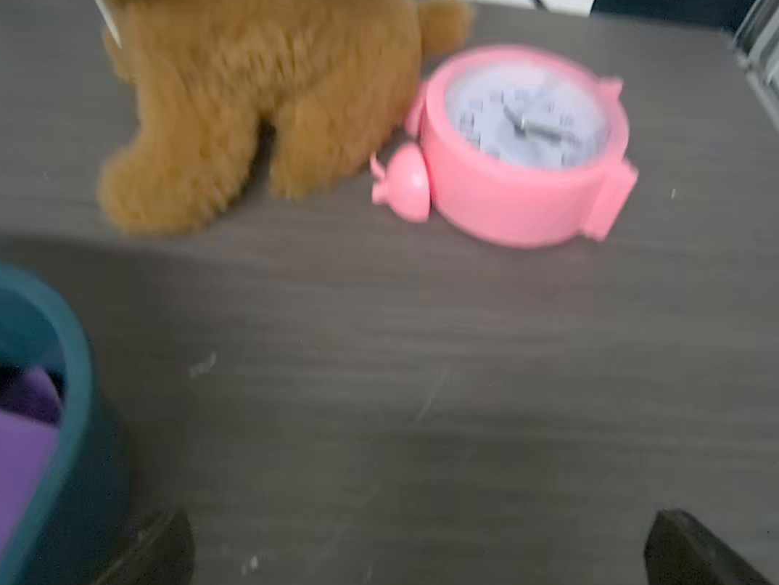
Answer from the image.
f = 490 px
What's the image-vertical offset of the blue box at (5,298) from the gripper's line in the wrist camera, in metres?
Nudge it 0.015 meters up.
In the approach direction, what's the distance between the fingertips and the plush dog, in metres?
The plush dog is 0.148 meters ahead.
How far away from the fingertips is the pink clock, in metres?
Distance is 0.187 meters.
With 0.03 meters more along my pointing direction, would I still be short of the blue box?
Yes
